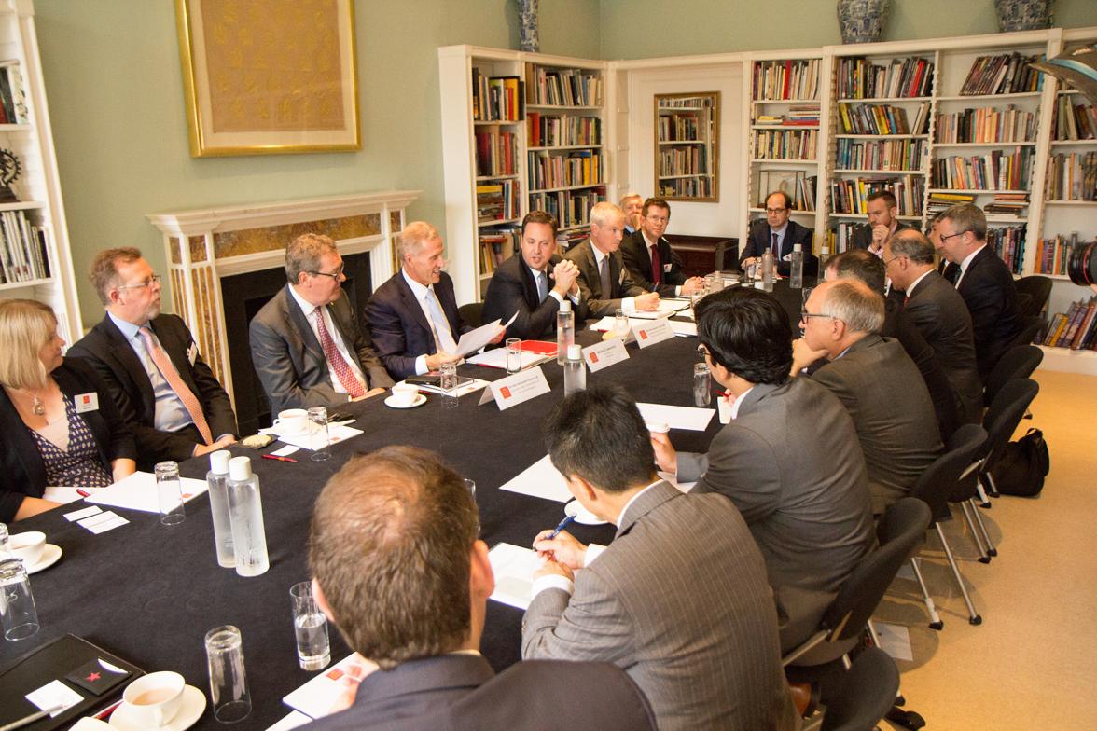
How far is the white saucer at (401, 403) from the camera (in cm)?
327.5
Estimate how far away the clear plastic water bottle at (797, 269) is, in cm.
604.7
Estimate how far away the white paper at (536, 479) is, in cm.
249.8
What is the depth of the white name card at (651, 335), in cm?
431.2
